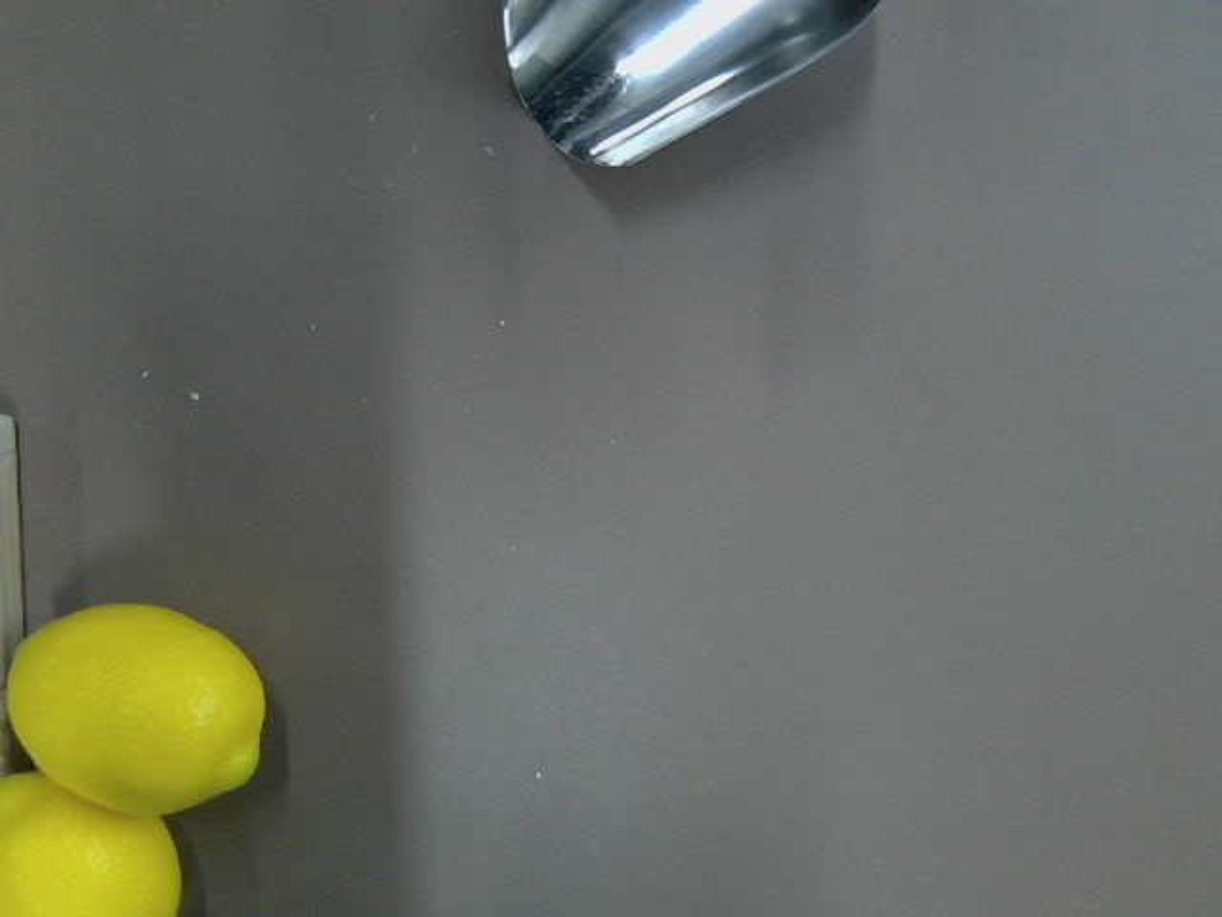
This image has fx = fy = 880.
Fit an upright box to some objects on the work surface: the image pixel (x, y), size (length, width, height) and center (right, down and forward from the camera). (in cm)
1. yellow lemon: [126, 707]; [8.1, 6.3, 5.9]; [-16.4, 8.4, 31.9] cm

